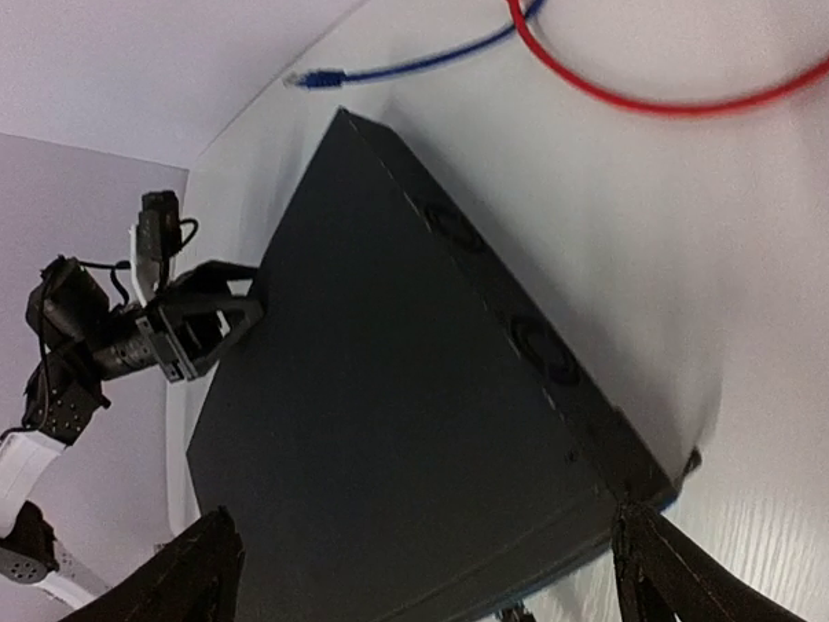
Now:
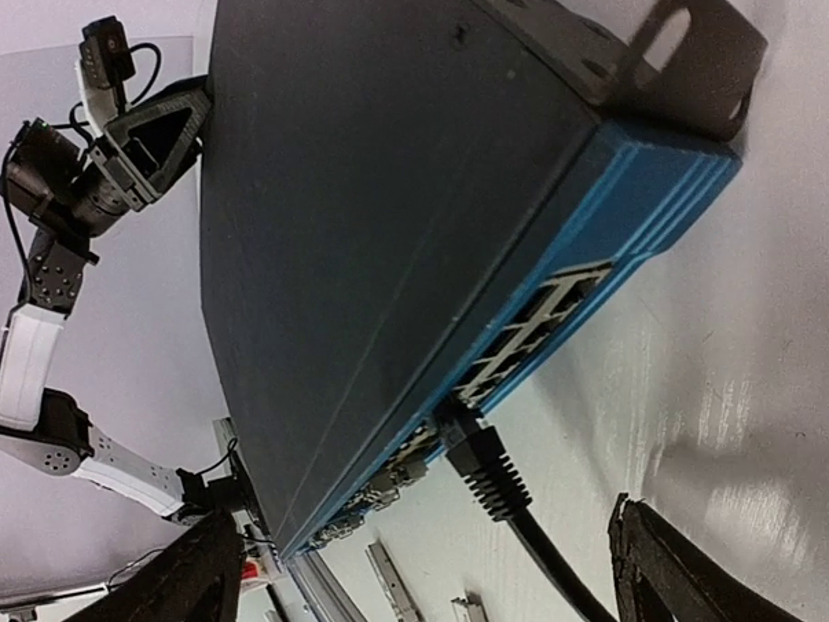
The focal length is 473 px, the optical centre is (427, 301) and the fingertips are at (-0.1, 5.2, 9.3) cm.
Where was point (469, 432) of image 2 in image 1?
[520, 616]
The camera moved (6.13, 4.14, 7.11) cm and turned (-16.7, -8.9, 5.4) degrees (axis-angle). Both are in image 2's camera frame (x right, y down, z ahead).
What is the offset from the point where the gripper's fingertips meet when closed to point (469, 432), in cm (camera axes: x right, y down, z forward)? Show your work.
In image 1: (520, 616)
Lens distortion: too large to triangulate
Depth ≈ 10.6 cm
Right of the camera = (x − centre x) × depth / focal length = (469 − 427) × 10.6 / 473 = 0.9 cm
Down from the camera = (y − centre y) × depth / focal length = (432 − 301) × 10.6 / 473 = 2.9 cm
From the fingertips = (right, down, depth) − fingertips = (0.9, 2.9, 10.6) − (-0.1, 5.2, 9.3) = (1.0, -2.3, 1.3) cm
If I closed now, would that point be between the fingertips? no
